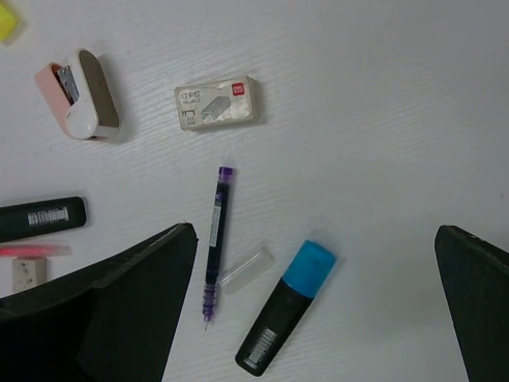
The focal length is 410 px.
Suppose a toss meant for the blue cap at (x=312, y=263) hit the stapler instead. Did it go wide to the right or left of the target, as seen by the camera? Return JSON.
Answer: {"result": "left"}
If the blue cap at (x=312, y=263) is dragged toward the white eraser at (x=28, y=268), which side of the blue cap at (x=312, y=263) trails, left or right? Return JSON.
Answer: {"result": "right"}
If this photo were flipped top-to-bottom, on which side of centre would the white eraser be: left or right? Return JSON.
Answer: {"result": "left"}
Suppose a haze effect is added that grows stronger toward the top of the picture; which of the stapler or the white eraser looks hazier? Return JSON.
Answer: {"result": "the stapler"}
